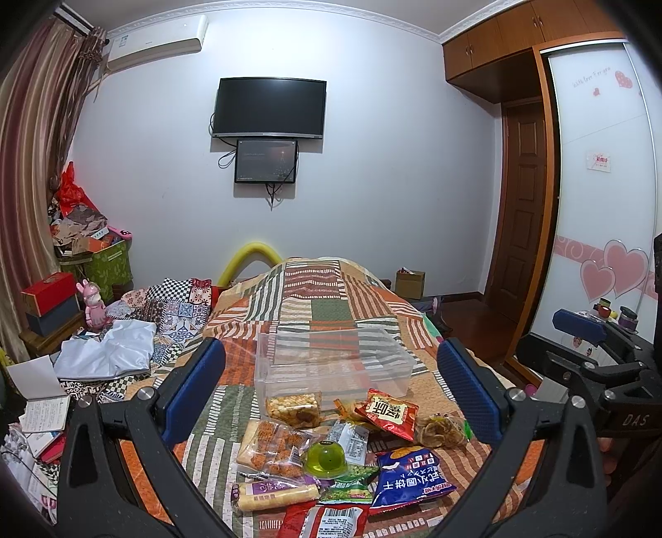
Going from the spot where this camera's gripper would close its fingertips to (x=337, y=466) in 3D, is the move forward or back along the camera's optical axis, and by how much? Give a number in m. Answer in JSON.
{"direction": "forward", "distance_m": 0.102}

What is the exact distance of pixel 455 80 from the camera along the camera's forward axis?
1.559m

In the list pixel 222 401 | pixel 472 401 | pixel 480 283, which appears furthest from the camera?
pixel 480 283

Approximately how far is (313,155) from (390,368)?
5.132 ft

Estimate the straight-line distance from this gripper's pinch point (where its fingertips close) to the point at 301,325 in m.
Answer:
0.518

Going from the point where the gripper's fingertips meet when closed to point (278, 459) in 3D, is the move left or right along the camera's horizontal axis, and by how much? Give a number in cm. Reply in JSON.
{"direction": "left", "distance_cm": 6.0}

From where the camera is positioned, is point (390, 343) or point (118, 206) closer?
point (390, 343)

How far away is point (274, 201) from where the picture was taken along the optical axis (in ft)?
5.418

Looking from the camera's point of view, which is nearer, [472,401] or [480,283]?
[472,401]

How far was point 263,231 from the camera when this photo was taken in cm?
169.3

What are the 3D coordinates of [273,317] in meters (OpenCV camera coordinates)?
(-0.157, 0.133, 0.657)

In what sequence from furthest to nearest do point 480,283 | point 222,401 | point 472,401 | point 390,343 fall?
point 480,283 > point 390,343 > point 222,401 > point 472,401

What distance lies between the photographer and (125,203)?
1358mm

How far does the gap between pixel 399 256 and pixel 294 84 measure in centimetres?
152.4

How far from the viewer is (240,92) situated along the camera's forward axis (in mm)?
1301

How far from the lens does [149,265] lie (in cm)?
153.7

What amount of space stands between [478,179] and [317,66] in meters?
1.696

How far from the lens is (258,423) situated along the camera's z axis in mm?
278

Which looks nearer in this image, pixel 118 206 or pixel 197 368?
pixel 197 368

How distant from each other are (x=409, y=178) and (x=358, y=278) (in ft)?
4.050

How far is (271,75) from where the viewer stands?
1.362 metres

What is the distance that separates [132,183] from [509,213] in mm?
3118

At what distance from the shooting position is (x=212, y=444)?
265 millimetres

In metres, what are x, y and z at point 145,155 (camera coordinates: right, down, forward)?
(-1.318, -0.787, 1.306)

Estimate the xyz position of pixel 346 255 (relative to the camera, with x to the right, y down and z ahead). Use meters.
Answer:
(0.103, -0.090, 1.888)

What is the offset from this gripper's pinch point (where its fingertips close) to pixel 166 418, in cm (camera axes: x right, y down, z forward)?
(-5.3, 1.3, -7.3)

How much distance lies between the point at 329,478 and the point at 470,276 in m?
2.490
